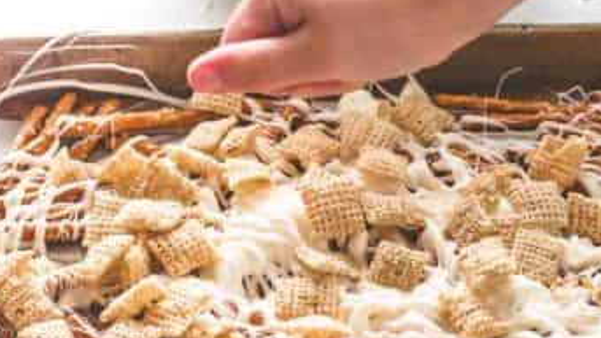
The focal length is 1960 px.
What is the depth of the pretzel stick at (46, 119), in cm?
86.9
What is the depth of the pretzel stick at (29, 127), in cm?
86.9
